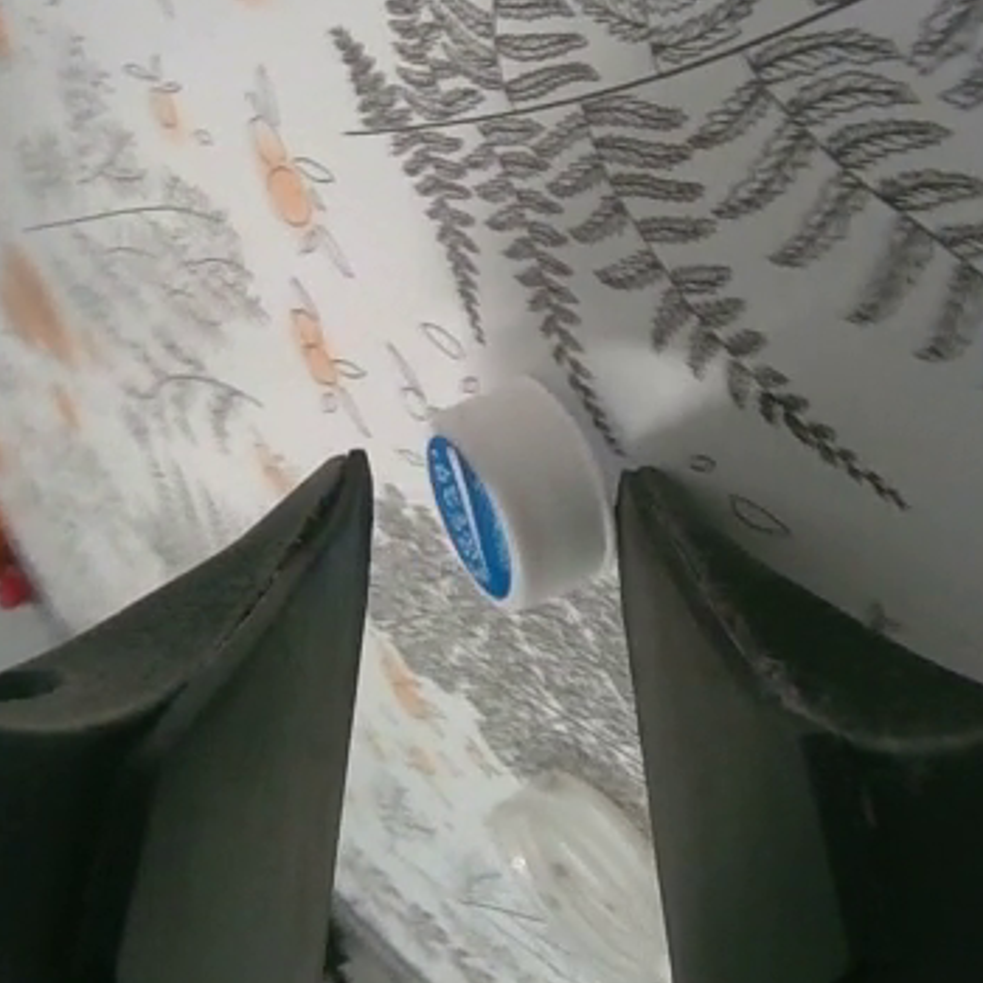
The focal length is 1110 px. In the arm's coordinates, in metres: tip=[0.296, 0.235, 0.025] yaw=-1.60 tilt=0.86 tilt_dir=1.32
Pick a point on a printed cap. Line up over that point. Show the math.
Printed cap: pixel (526, 487)
Going straight down, the gripper lands at: (501, 481)
Offset right in the picture ≈ 0.003 m
Offset up in the picture ≈ -0.001 m
Picture right, in the arm's axes = (cos(yaw), sin(yaw)) = (cos(-1.60), sin(-1.60)) = (-0.029, -1.000)
Picture up, in the arm's axes = (-sin(yaw), cos(yaw)) = (1.000, -0.029)
Move = offset right * picture right + offset up * picture up = 0.003 * (-0.029, -1.000) + (-0.001) * (1.000, -0.029) = (-0.001, -0.003) m
New position = tip + move = (0.296, 0.235) + (-0.001, -0.003) = (0.295, 0.232) m
Length of the move = sqrt((-0.001)^2 + (-0.003)^2) = 0.003 m
Already lined up (within 0.02 m)? 0.003 < 0.02, so yes
